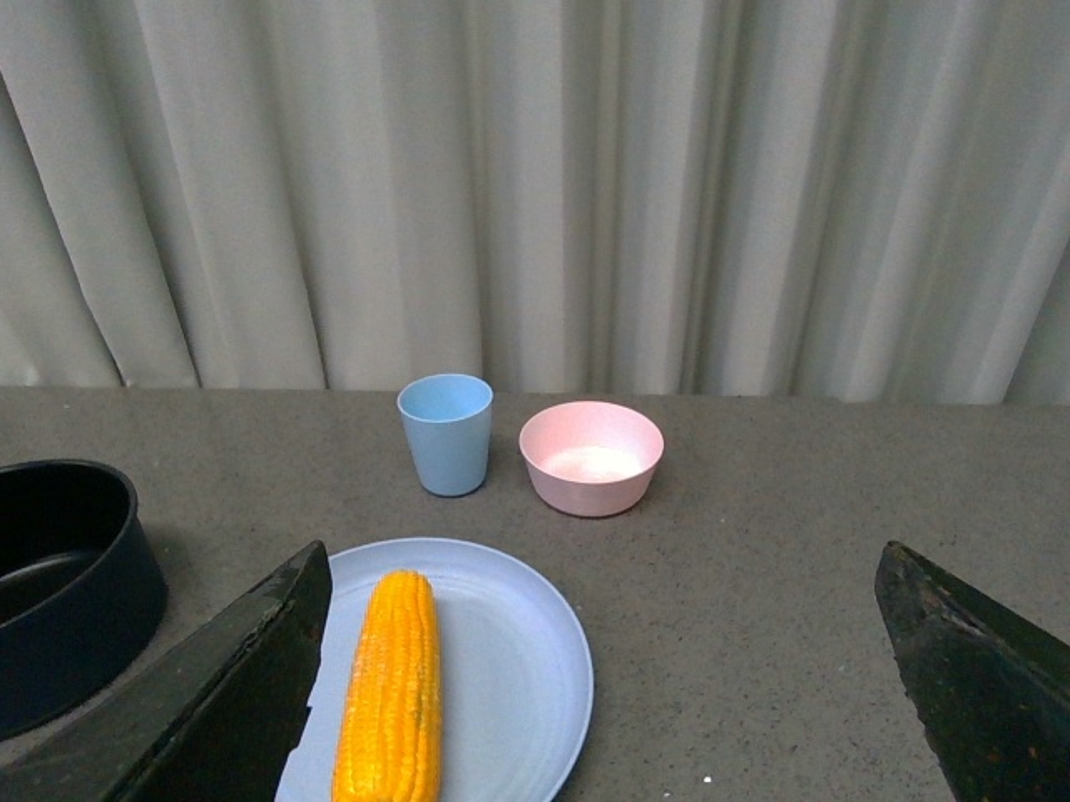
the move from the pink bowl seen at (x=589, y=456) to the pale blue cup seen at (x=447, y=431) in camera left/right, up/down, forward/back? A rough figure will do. Left by 12 centimeters / up by 3 centimeters / back by 9 centimeters
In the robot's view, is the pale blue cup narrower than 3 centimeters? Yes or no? No
